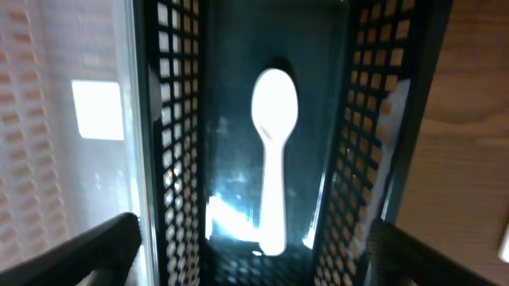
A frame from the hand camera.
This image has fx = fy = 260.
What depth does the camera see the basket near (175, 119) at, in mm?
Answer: approximately 145 mm
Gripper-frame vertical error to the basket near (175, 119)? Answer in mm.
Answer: 22 mm up
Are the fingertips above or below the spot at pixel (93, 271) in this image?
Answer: above
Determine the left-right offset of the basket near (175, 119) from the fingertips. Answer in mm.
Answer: 43 mm to the left
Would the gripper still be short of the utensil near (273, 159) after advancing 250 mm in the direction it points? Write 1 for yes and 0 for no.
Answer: 0
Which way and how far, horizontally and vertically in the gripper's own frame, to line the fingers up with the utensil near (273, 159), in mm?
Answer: 17 mm to the right; 27 mm down
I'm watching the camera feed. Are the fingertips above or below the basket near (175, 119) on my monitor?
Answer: below
